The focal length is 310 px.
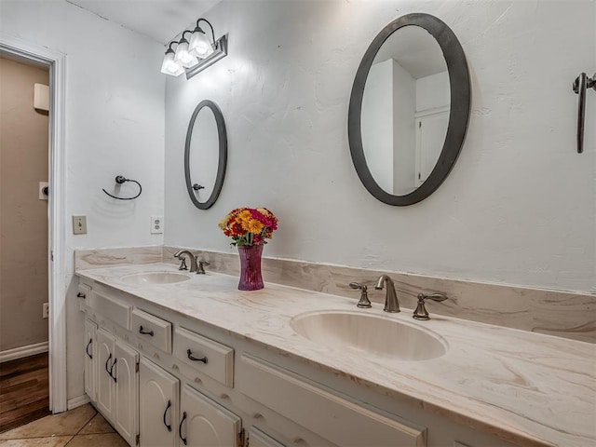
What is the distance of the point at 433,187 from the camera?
3.45ft

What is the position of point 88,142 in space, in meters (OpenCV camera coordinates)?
(-1.31, -0.51, 1.95)

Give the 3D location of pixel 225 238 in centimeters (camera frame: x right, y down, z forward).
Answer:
(-42, 9, 182)

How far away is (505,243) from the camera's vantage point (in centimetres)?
93

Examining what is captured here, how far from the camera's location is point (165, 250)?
7.45ft

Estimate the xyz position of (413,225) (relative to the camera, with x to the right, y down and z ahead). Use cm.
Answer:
(41, 1, 111)

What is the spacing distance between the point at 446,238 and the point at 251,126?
1.14 meters

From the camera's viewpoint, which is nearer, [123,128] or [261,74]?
[261,74]

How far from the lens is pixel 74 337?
189 cm

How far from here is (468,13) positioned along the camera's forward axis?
3.26 ft

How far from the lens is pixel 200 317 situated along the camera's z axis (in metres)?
1.01

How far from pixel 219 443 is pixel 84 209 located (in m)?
1.65

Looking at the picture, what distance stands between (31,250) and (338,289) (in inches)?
103

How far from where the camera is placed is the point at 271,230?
4.61ft

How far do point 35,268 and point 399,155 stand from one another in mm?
2923

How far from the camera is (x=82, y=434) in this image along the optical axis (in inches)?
64.4

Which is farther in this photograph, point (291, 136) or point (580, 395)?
point (291, 136)

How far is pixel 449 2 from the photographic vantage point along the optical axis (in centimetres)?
104

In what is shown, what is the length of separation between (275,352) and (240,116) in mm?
1363

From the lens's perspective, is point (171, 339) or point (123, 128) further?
point (123, 128)

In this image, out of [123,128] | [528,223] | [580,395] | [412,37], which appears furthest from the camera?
[123,128]

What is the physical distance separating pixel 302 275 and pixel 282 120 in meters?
0.75

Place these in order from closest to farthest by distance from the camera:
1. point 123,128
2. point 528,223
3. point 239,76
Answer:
point 528,223 < point 239,76 < point 123,128
